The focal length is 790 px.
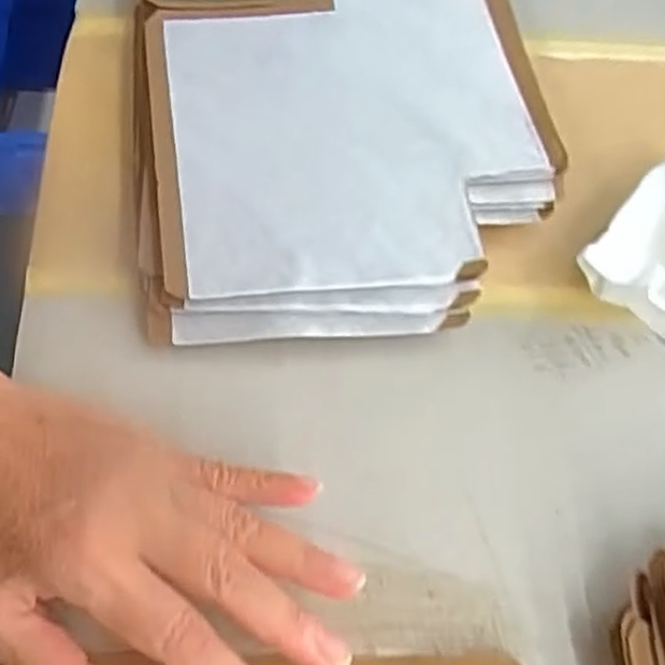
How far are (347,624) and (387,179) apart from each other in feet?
0.641

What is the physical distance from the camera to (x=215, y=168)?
1.214ft

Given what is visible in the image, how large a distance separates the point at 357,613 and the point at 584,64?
32.2 centimetres

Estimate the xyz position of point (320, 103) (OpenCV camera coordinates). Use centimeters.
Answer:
(-0.7, -11.4, 38.6)

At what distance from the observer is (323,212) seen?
364 millimetres

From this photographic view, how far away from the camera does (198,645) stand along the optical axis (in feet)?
0.853

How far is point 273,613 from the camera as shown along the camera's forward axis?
276 millimetres

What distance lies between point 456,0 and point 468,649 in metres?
0.325

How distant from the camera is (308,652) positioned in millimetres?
277

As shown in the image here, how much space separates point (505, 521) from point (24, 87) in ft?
3.913

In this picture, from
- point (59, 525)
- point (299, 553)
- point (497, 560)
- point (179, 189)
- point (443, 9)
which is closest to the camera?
point (59, 525)

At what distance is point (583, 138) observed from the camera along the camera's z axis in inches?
17.12

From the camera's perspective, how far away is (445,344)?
0.356 metres

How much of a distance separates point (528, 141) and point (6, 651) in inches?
12.49

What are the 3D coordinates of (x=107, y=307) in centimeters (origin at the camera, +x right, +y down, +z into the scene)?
(-10.1, -1.1, 34.4)

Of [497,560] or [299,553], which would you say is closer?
[299,553]

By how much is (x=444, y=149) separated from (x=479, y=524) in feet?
0.576

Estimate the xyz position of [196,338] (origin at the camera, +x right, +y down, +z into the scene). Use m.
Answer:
(-0.060, 0.002, 0.340)

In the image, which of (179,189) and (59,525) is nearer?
(59,525)

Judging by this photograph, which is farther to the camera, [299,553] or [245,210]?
[245,210]

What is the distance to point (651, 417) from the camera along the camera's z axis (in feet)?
1.191

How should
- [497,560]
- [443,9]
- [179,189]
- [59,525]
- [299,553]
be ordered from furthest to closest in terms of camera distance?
1. [443,9]
2. [179,189]
3. [497,560]
4. [299,553]
5. [59,525]

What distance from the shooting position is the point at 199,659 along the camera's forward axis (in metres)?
0.260
